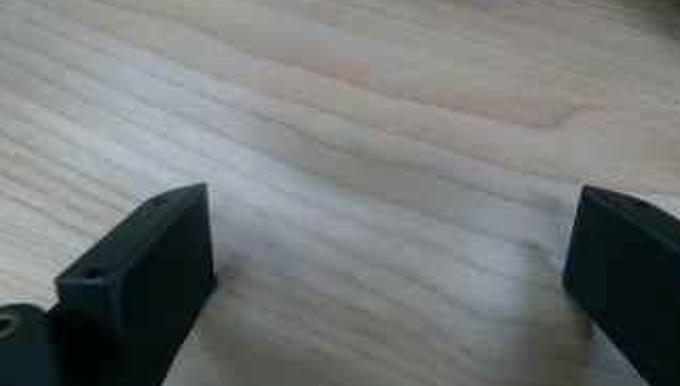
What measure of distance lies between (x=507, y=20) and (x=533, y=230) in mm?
70

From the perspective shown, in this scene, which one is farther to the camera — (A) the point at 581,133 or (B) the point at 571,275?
(A) the point at 581,133

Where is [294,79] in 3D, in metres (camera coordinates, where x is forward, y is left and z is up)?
(0.129, 0.013, 0.032)

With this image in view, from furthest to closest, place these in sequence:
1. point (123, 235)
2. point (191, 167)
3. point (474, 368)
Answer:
1. point (191, 167)
2. point (474, 368)
3. point (123, 235)

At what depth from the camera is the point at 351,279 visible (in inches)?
4.01

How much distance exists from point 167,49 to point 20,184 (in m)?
0.054

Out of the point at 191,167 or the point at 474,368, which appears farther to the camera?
the point at 191,167

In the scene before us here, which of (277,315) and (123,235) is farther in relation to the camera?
(277,315)

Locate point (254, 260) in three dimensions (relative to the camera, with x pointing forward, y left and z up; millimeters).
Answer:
(104, 19, -15)

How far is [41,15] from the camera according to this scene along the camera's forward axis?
0.143m

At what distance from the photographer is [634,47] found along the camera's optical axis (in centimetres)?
13.3

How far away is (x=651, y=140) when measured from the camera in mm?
118

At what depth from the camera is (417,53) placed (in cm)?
13.3

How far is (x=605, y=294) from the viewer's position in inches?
3.12

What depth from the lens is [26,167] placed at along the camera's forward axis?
11.7 cm

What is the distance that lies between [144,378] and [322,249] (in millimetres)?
48

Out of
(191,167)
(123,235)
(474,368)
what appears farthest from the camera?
(191,167)

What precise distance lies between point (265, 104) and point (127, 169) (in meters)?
0.039

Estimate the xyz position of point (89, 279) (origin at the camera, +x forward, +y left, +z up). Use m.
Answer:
(0.058, 0.032, -0.011)

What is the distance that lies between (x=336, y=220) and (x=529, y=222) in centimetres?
4.5

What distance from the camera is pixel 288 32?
13.8cm

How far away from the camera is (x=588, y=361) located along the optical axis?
0.305 feet

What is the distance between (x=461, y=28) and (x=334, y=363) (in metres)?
0.102
